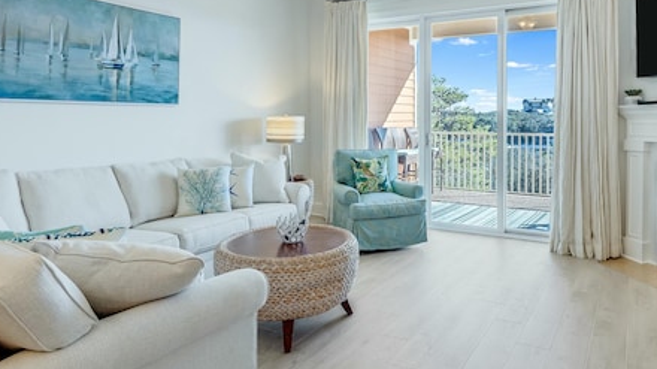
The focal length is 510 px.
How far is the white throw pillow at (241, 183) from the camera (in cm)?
435.5
